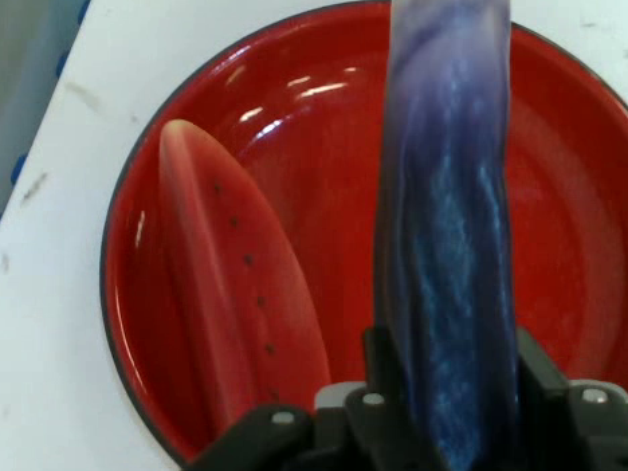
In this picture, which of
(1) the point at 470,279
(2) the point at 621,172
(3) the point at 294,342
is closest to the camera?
(1) the point at 470,279

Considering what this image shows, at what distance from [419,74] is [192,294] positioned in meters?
0.168

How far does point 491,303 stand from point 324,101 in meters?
0.253

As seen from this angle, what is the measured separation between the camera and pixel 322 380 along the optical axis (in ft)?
1.089

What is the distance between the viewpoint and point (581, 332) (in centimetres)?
35.2

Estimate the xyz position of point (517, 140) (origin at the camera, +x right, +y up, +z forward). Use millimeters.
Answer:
(95, 45, 381)

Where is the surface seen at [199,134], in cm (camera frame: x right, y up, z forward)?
(-4.6, 4.0, 32.4)

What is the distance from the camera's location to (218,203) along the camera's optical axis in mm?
312

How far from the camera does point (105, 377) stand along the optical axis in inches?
14.41

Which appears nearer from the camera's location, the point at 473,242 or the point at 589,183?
the point at 473,242

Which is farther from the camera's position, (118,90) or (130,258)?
(118,90)

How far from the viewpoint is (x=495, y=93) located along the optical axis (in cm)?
15.7

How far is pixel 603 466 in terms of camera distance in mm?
109

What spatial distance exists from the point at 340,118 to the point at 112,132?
11.4 centimetres

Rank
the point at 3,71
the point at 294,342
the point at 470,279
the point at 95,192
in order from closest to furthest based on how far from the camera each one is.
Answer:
1. the point at 470,279
2. the point at 294,342
3. the point at 95,192
4. the point at 3,71

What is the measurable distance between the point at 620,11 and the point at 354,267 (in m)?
0.185

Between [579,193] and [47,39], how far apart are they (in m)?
0.554

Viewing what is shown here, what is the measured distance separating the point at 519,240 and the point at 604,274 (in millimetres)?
38

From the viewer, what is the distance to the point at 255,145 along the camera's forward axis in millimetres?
389

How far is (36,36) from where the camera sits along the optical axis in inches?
28.83

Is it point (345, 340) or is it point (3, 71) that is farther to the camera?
point (3, 71)

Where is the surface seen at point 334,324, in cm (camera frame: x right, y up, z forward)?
(0.9, -3.9, 36.1)

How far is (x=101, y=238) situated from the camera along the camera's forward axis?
38.7 centimetres
